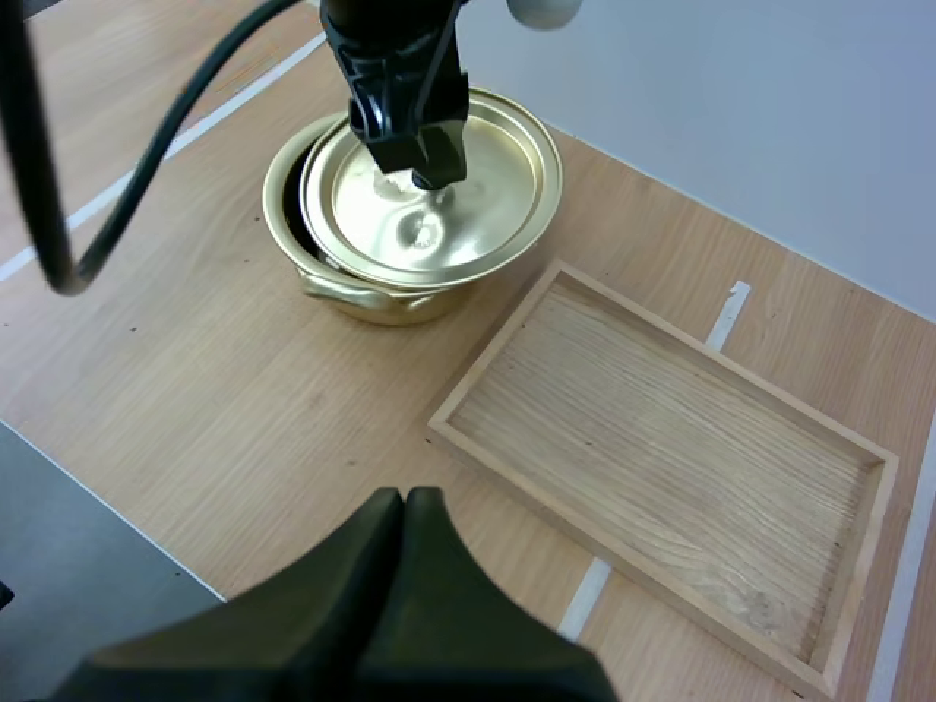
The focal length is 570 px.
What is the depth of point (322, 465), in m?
0.35
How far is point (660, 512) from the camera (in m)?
0.35
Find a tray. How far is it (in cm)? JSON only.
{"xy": [688, 438], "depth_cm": 37.3}
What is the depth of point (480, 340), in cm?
40.4
